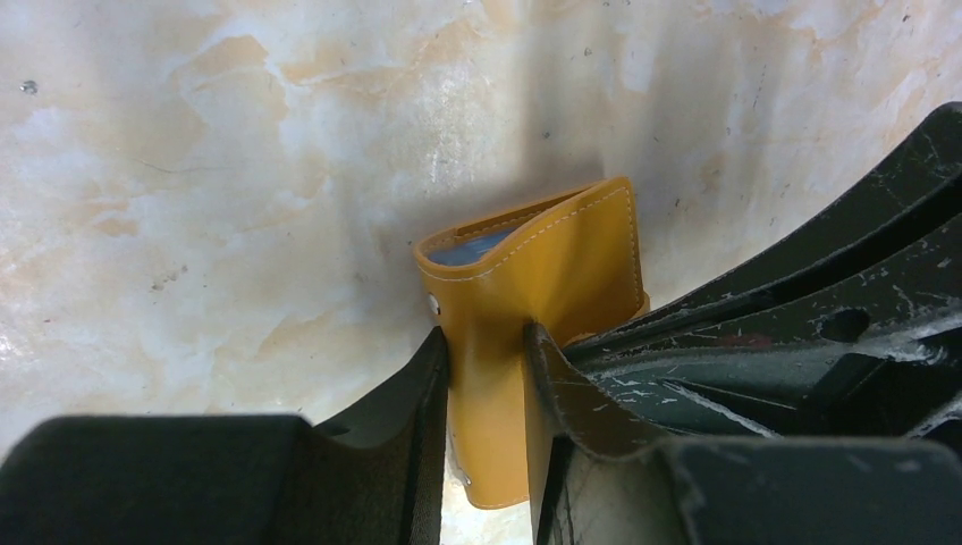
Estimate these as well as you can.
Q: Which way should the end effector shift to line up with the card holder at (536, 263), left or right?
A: The answer is right.
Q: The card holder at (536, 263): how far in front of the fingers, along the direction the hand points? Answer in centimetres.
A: The card holder at (536, 263): 0.7 cm.
